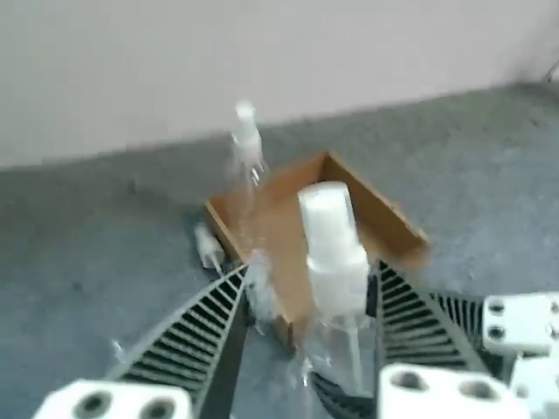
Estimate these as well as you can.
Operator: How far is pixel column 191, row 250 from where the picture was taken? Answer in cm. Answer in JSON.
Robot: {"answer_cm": 38.1}
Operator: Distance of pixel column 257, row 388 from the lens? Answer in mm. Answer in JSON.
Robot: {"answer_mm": 298}
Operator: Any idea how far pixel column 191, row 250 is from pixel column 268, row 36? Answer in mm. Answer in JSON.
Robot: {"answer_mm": 267}
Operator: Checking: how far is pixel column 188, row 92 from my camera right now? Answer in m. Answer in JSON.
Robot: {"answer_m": 0.481}
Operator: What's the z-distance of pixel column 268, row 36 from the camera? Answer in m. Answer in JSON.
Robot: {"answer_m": 0.465}
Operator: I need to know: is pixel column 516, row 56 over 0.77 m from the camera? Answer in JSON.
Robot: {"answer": false}
